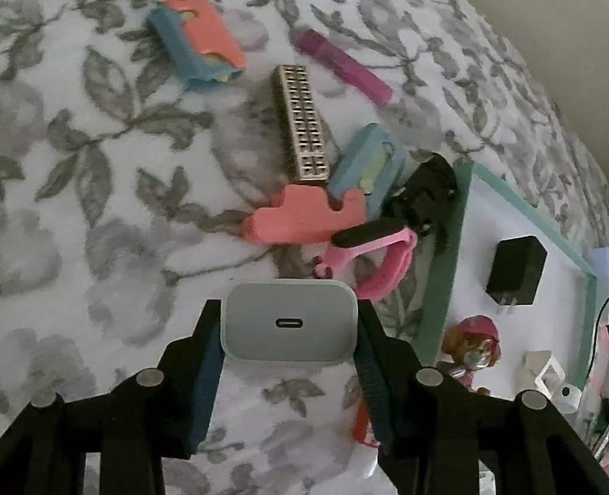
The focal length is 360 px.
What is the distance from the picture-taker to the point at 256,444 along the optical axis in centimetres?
18.3

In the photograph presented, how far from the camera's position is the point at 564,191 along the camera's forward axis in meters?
0.388

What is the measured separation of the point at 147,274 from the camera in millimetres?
172

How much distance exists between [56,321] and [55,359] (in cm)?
2.0

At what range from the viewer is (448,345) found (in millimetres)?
234

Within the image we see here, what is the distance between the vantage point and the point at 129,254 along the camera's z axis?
0.169 meters

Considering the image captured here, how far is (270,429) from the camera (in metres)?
0.188

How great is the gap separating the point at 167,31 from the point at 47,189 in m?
0.115

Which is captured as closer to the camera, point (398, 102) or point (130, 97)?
point (130, 97)

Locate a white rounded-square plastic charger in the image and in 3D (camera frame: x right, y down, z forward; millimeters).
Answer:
(290, 325), at (-4, 24, 111)

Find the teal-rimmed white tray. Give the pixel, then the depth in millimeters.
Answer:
(449, 260), 234 millimeters

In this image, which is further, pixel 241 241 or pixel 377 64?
pixel 377 64

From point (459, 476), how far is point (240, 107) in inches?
8.30

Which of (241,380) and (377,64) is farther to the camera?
(377,64)

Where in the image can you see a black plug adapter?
[517,272]

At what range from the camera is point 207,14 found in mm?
184

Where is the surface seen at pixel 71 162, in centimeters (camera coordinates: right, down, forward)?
(-12.3, -4.3, 15.9)

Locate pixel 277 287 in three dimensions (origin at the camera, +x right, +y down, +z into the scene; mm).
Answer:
(-8, 12, 109)

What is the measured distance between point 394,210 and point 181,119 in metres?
0.140

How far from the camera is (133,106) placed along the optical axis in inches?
6.98
